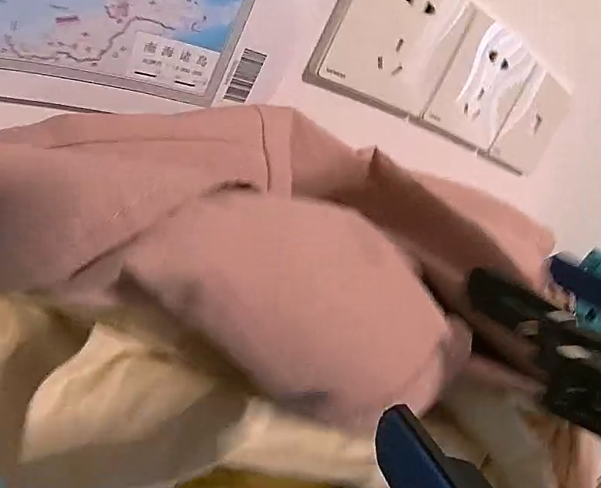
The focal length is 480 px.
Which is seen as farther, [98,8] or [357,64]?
[357,64]

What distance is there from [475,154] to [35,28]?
295 mm

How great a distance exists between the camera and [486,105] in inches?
12.11

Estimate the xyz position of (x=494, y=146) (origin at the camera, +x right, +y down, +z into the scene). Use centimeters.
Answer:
(15.1, -7.4, 33.7)

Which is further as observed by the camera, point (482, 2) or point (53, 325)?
point (482, 2)

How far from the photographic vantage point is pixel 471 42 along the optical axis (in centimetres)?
26.9

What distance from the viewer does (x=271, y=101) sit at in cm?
23.8

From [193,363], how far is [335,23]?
0.593 ft

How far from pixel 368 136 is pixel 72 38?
176 mm

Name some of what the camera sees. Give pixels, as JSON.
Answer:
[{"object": "pink coat", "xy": [180, 228]}]

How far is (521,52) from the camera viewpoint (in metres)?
0.29

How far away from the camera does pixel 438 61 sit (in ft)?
0.89

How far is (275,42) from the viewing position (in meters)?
0.22

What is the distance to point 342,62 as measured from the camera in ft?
0.80

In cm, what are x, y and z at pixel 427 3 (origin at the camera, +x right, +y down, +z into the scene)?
(7.9, -13.5, 24.0)

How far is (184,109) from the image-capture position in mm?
223

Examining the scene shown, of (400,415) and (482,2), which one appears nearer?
(400,415)
